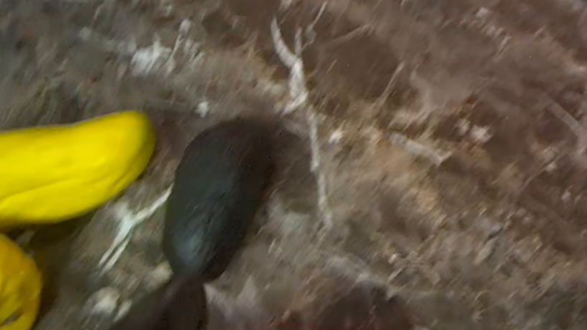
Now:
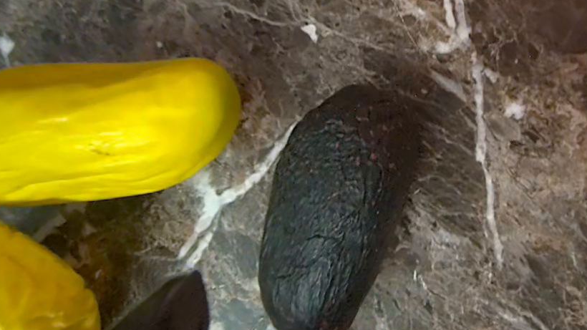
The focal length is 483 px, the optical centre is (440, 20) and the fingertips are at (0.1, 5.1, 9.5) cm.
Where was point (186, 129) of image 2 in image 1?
[119, 145]
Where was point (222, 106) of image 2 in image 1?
[144, 135]
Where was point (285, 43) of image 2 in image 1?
[186, 116]
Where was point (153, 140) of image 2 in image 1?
[98, 151]
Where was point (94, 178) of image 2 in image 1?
[53, 187]
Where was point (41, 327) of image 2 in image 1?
[11, 271]
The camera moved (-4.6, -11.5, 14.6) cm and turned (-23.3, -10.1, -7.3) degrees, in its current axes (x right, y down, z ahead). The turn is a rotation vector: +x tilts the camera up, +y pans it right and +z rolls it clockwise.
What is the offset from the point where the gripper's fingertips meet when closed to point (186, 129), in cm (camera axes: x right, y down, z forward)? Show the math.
Match in image 1: (119, 145)
Lens distortion: small
Corrected for the turn = (119, 145) rotated by (23.3, 10.1, 7.3) degrees = (232, -90)
Shift in y = -90 - 129 = -219 px
Pixels from centre = -90 - 20 = -110 px
Depth = (focal length * move down - pixels from centre * move ahead) / shift = (483 * (-11.5) - (-110) * 14.6) / (-219) = (-5554.5 - (-1606)) / (-219) = -3948.5 / (-219) = 18.0 cm
Right of the camera: about -9.5 cm
Down from the camera: about 3.8 cm
From the fingertips = (right, down, depth) - fingertips = (-9.5, 3.8, 18.0) - (0.1, 5.1, 9.5) = (-9.6, -1.3, 8.5) cm
Between the fingers? no
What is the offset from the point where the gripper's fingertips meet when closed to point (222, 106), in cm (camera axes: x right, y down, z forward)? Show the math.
Match in image 1: (144, 135)
Lens distortion: small
Corrected for the turn = (144, 135) rotated by (23.3, 10.1, 7.3) degrees = (252, -96)
Shift in y = -96 - 106 = -202 px
Pixels from centre = -96 - 20 = -116 px
Depth = (focal length * move down - pixels from centre * move ahead) / shift = (483 * (-11.5) - (-116) * 14.6) / (-202) = (-5554.5 - (-1693.6)) / (-202) = -3860.9 / (-202) = 19.1 cm
Right of the camera: about -8.6 cm
Down from the camera: about 3.2 cm
From the fingertips = (right, down, depth) - fingertips = (-8.6, 3.2, 19.1) - (0.1, 5.1, 9.5) = (-8.7, -1.9, 9.6) cm
Between the fingers? no
